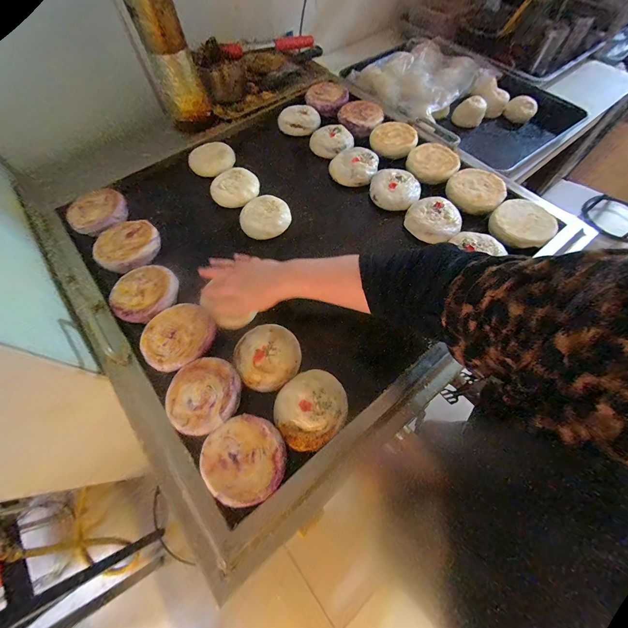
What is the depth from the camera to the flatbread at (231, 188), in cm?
58.5
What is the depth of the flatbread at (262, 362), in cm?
41.8
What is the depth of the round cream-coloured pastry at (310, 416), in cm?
38.5
